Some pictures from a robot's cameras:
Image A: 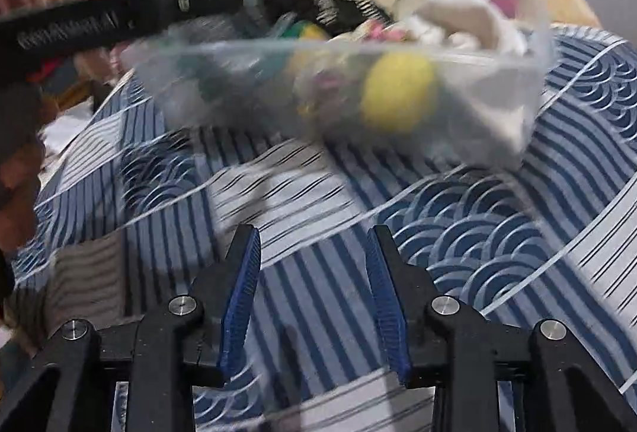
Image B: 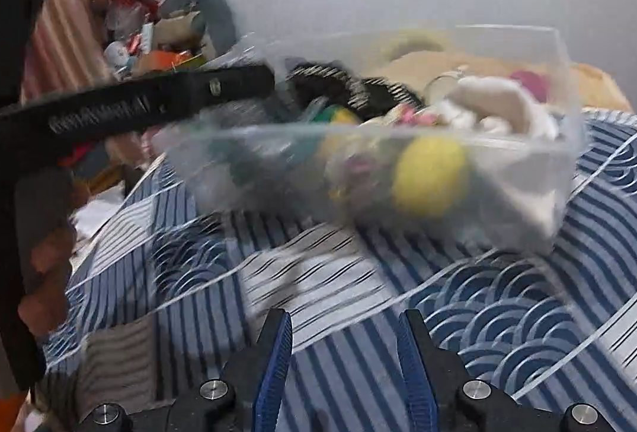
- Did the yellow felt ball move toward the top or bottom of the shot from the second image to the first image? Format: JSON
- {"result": "top"}
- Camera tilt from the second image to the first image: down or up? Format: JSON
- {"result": "down"}
